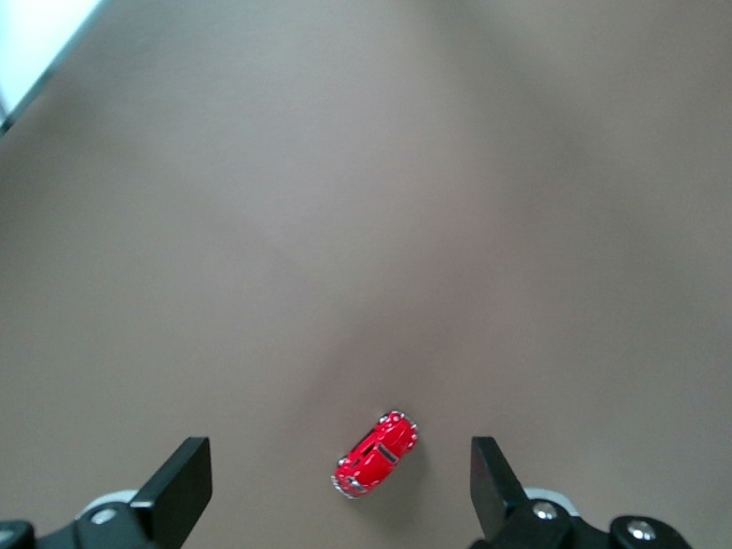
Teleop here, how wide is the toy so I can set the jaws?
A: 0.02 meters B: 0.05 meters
B: 0.05 meters

